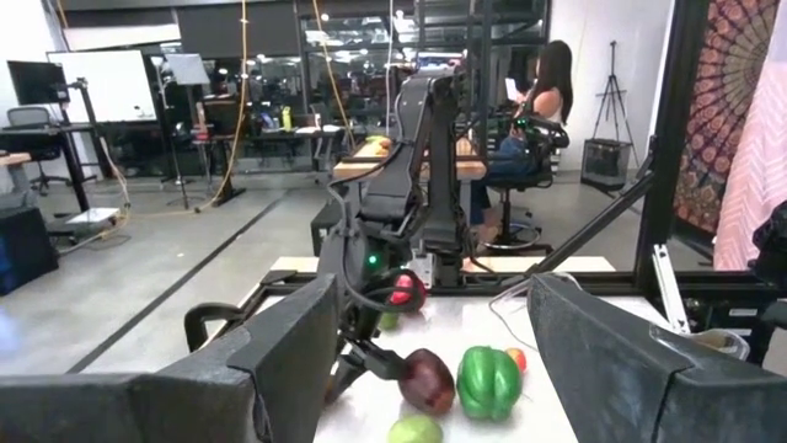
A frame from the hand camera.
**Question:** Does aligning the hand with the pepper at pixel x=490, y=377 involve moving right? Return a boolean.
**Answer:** True

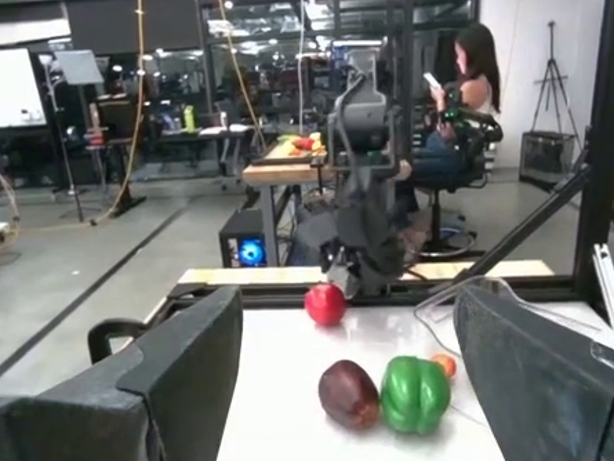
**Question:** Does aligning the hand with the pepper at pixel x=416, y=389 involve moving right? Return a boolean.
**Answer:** True

